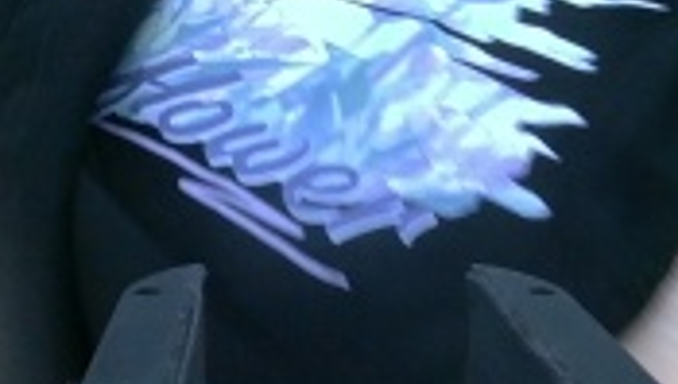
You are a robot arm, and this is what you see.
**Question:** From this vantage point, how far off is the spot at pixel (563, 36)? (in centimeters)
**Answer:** I'd say 25.6 cm.

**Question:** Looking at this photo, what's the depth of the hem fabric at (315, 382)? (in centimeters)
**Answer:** It's about 18.0 cm away.

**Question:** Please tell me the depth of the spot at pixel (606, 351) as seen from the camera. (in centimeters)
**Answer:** Approximately 8.6 cm.

